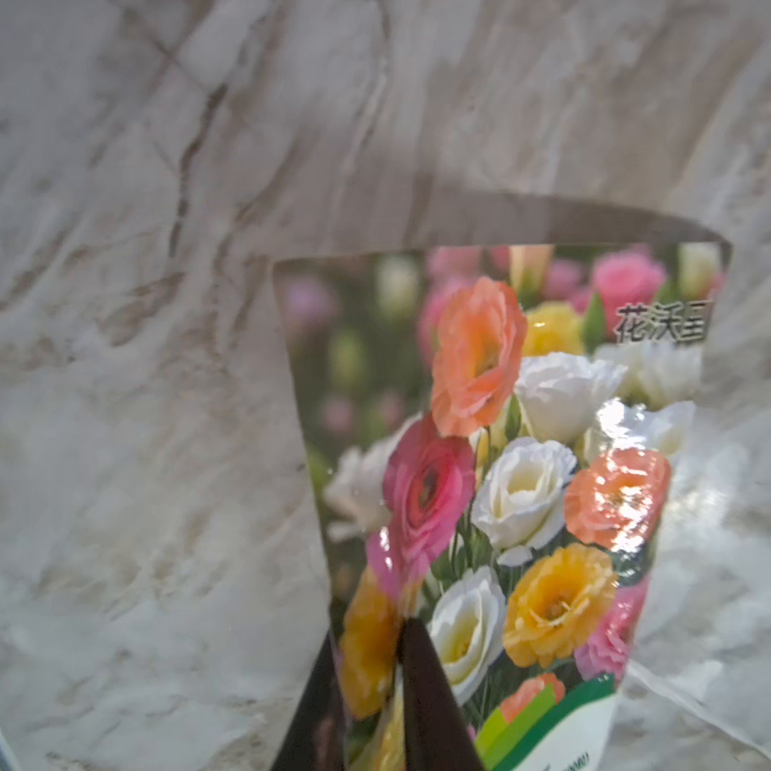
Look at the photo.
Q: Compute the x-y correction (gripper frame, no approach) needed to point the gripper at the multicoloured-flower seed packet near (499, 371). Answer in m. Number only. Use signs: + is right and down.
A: (0.027, -0.044)
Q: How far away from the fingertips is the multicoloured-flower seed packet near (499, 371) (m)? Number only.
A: 0.061
